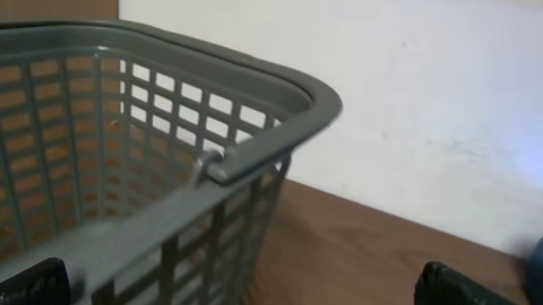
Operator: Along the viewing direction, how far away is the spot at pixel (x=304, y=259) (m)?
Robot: 0.512 meters.
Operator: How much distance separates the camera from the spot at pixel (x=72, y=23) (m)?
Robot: Maybe 0.339 meters.
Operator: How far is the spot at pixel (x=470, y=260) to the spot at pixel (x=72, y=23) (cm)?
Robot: Around 61.9 centimeters.
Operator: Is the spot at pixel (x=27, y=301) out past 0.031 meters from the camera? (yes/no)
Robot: Yes.
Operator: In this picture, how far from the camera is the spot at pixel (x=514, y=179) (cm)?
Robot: 56.7 centimeters from the camera.
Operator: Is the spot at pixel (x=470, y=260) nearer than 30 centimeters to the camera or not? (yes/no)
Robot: No.
